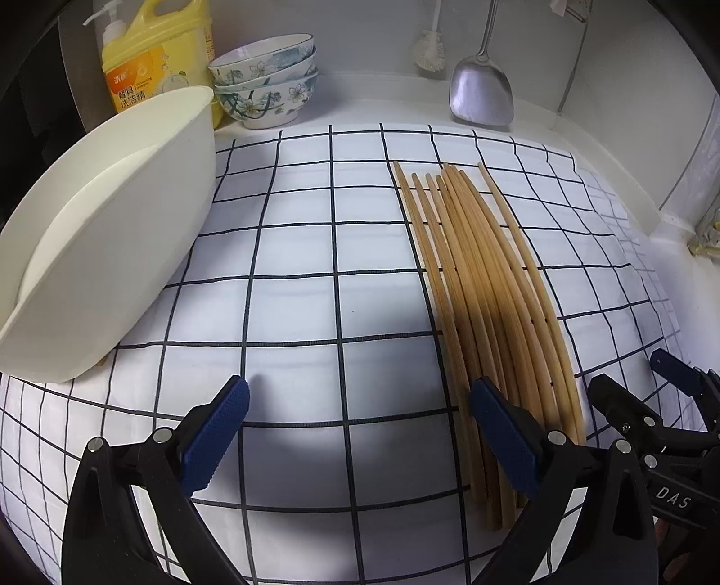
### Camera-to-chopsticks at (490, 310) range (mm)? No need to be exact. Don't use digits.
one hundred thirty-nine millimetres

### I want to know how far the checked cloth at (293, 315) is from the camera. Use mm. No need to be exact. Don't use digits.
one hundred thirty-five millimetres

### Camera-wise, point (333, 416) or point (326, 182), which is closer?
point (333, 416)

### I'd like the distance from the camera to point (591, 344). Use mm. No need to be exact. Don't use digits.
one hundred thirty-two millimetres

### Give the depth of point (317, 442) relative to the camera. Use mm. No need to be exact. Don't use digits.
one hundred five millimetres

